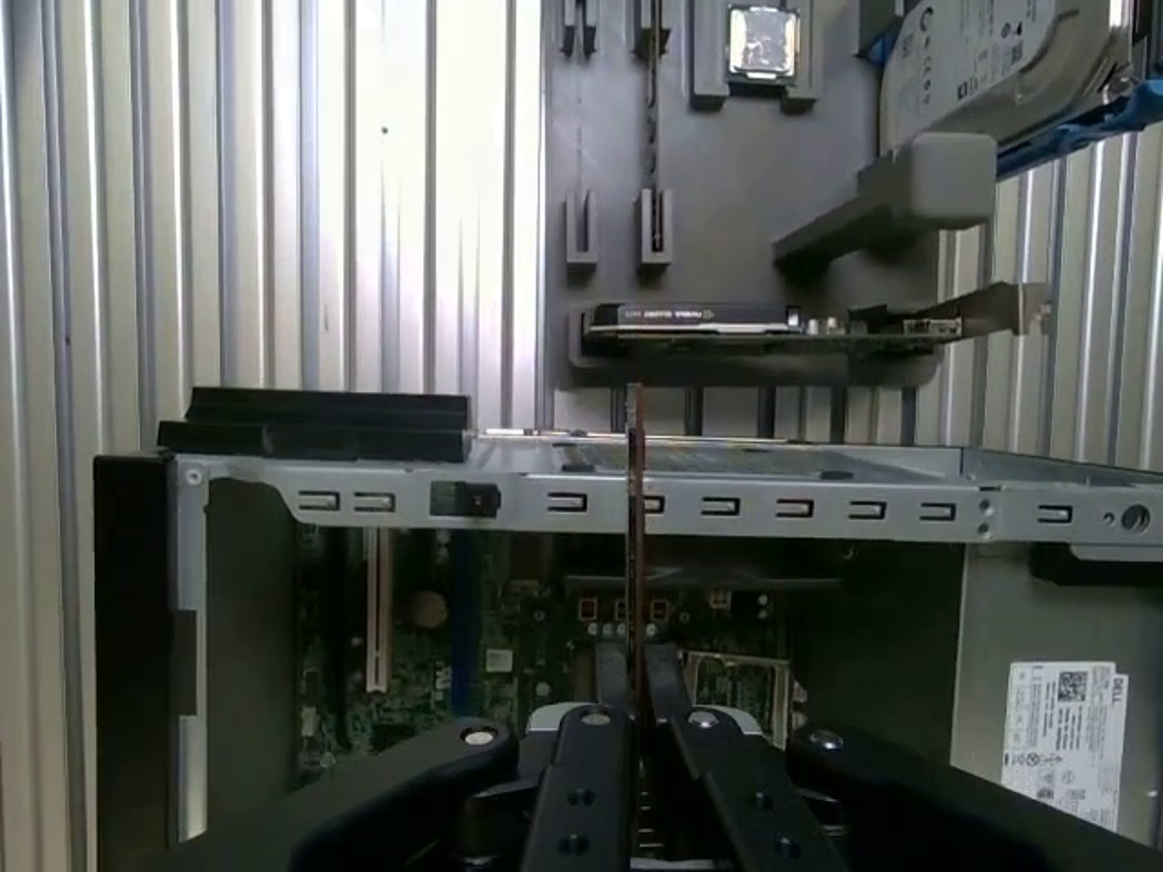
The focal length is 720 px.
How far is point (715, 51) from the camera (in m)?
0.35
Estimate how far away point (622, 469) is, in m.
0.23
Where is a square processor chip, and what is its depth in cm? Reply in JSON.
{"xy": [760, 31], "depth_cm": 34.7}
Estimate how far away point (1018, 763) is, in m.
0.24
